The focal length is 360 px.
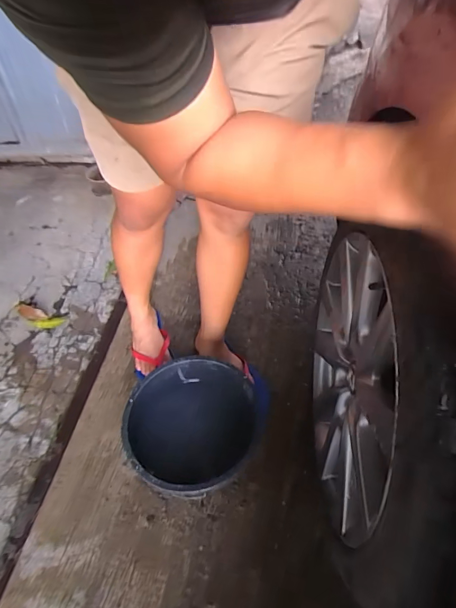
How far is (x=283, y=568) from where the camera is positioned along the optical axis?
2.395 ft

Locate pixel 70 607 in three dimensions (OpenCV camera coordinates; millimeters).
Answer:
(-314, 604, 706)

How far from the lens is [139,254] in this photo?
0.855 metres

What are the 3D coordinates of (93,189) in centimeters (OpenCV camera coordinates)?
(-62.6, -53.5, 165.2)

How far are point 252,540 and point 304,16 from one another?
0.939 metres

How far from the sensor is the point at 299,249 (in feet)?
4.043

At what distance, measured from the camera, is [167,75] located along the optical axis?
0.255 metres

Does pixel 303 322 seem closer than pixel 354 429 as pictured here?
No

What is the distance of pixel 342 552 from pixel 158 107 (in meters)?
0.700

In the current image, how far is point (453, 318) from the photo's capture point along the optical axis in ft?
1.060

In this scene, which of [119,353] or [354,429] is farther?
[119,353]

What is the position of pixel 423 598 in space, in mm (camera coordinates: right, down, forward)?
(184, 277, 334)

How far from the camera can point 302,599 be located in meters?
0.698

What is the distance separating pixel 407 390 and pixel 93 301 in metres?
1.096

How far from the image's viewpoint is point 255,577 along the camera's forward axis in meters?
0.724

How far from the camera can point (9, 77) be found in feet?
4.092

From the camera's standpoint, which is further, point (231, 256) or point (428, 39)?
point (231, 256)

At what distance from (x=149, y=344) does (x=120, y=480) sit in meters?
0.339

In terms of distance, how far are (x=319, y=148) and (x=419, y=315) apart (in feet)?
0.645

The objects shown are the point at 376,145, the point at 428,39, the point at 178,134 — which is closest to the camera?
the point at 376,145

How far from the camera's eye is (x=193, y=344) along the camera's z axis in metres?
1.040

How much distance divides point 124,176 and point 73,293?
30.33 inches

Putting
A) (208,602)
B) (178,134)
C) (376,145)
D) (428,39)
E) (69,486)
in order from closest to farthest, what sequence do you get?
(376,145) → (178,134) → (428,39) → (208,602) → (69,486)
